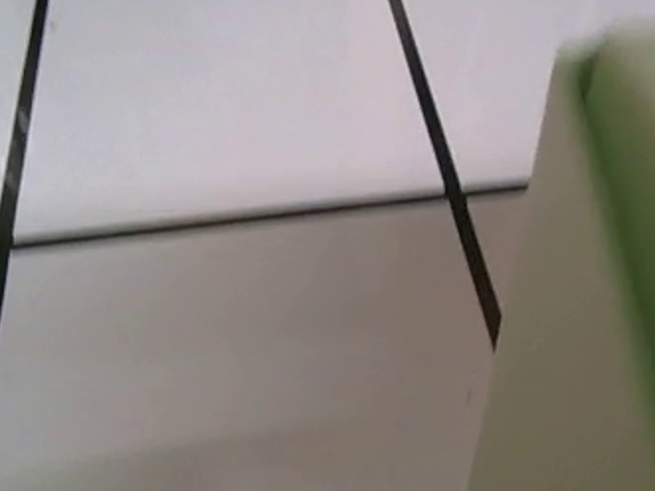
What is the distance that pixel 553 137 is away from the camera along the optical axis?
0.07m

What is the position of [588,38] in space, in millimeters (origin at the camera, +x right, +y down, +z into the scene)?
(74, -59, 216)

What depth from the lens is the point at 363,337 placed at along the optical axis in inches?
6.17

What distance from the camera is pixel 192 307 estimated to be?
16.3 cm

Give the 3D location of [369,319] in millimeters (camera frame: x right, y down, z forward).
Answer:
(9, 15, 159)

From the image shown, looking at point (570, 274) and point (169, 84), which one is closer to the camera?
point (570, 274)

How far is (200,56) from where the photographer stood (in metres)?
0.21

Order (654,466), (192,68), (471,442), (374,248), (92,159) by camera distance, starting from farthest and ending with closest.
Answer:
1. (192,68)
2. (92,159)
3. (374,248)
4. (471,442)
5. (654,466)

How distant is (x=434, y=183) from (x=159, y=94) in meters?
0.07

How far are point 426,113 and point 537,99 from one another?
3.0 cm

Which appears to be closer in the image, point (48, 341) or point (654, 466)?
point (654, 466)

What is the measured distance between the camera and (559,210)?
68mm

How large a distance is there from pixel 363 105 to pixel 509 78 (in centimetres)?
4.1

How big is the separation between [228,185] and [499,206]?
0.06 metres

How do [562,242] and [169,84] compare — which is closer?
[562,242]

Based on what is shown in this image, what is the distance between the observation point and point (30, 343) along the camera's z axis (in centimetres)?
16.0

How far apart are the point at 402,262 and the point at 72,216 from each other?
7.4 cm

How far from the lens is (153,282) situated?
16.8 centimetres

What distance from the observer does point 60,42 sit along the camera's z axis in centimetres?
22.1

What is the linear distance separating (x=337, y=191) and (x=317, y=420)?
0.191 ft

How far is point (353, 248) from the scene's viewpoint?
171 millimetres

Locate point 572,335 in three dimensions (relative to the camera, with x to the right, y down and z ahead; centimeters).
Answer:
(2.1, 0.8, 6.6)

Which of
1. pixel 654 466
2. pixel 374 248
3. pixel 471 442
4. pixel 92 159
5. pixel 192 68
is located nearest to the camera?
pixel 654 466
